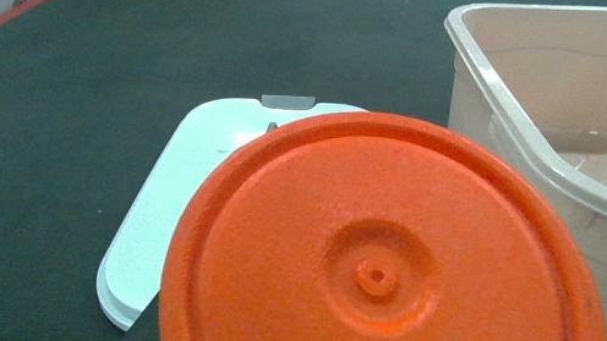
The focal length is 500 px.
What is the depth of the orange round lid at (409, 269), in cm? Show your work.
Real size ~ 5.5 cm
Edge pixels: (164, 269), (586, 269)
Size in pixels = 586 - 164 = 422 px
Depth = focal length * real size / size in pixels = 500 * 5.5 / 422 = 6.5 cm
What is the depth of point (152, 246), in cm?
39.5
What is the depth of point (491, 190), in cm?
6.7
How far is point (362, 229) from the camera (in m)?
0.066
